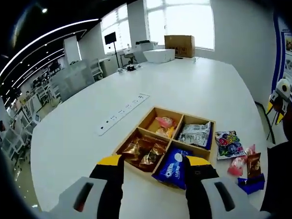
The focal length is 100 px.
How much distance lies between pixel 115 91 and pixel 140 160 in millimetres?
467

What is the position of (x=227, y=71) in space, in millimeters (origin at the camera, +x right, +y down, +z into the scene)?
(839, -398, 738)

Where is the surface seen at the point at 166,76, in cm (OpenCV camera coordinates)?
(14.1, -23.0, 66.8)

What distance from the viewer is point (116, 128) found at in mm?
328

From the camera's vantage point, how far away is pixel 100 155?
0.249 meters

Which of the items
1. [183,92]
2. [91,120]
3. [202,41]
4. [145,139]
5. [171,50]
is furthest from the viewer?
[202,41]

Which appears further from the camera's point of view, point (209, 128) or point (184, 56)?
point (184, 56)

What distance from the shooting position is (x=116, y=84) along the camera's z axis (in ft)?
2.159

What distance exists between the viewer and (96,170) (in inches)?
2.80

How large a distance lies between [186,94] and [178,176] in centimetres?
39.6

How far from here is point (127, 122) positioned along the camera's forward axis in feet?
1.139

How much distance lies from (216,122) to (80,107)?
0.653 metres

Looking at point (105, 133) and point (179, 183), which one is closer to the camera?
point (179, 183)

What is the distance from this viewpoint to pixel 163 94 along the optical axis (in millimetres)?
474

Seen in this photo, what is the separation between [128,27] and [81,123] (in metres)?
3.304

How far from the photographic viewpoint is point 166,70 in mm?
779

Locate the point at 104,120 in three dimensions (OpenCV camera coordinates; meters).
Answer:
(-0.164, 0.042, 0.372)

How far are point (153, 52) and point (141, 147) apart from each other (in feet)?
3.674

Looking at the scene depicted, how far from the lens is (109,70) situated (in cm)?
294.9

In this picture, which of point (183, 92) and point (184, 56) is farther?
point (184, 56)

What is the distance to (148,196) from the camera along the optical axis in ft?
0.505

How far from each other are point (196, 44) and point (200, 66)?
1.410 m

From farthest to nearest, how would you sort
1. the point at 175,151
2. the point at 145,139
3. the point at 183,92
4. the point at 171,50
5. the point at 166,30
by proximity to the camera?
the point at 166,30 → the point at 171,50 → the point at 183,92 → the point at 145,139 → the point at 175,151
